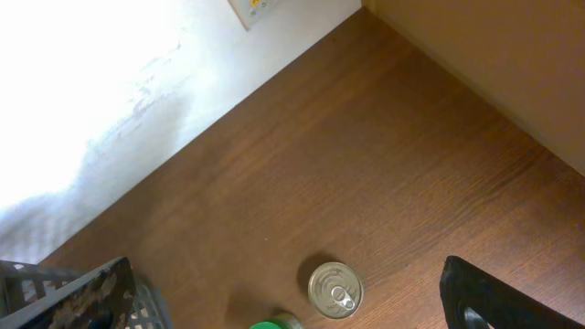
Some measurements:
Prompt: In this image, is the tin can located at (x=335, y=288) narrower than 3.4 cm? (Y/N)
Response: N.

